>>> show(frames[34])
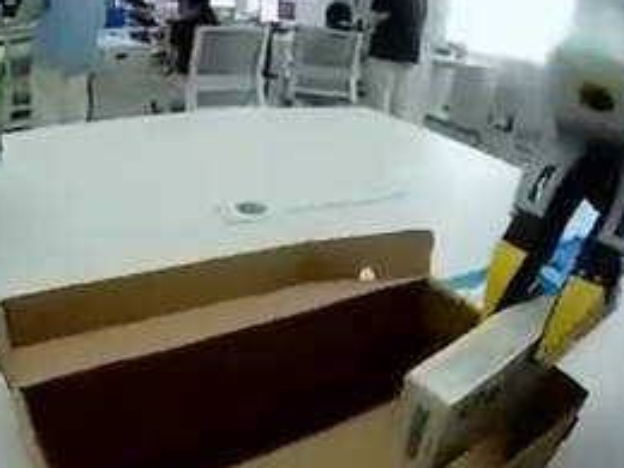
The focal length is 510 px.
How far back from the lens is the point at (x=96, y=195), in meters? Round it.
approx. 0.7 m

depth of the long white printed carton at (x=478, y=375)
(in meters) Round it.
approx. 0.2 m

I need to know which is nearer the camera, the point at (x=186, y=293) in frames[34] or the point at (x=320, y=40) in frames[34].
the point at (x=186, y=293) in frames[34]

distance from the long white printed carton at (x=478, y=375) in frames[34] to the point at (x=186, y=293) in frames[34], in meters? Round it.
approx. 0.3 m

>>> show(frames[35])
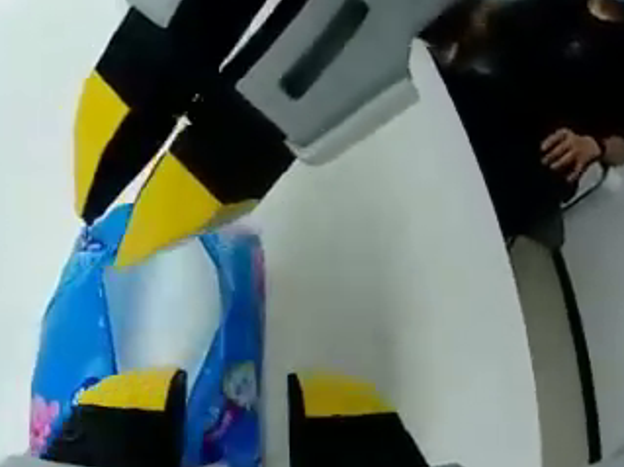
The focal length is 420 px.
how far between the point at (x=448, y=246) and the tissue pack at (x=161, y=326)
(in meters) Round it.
approx. 0.2 m

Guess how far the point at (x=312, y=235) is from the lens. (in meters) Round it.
approx. 0.3 m

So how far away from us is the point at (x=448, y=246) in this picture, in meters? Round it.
approx. 0.3 m

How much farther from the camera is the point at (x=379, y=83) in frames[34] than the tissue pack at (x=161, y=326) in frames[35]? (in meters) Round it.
3.5 m

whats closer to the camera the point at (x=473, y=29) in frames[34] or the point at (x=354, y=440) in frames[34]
the point at (x=354, y=440) in frames[34]

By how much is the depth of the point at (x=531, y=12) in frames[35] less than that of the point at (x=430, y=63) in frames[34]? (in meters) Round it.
3.6 m

